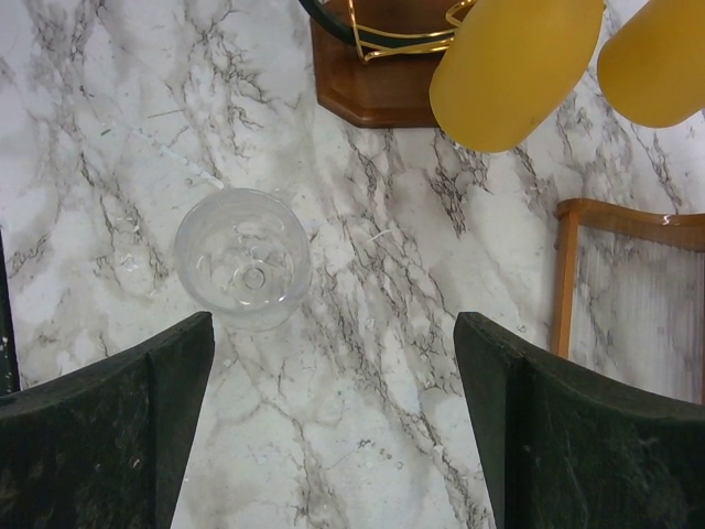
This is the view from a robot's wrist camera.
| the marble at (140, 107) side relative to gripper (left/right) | Left. |
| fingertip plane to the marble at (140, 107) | 10.4 in. |
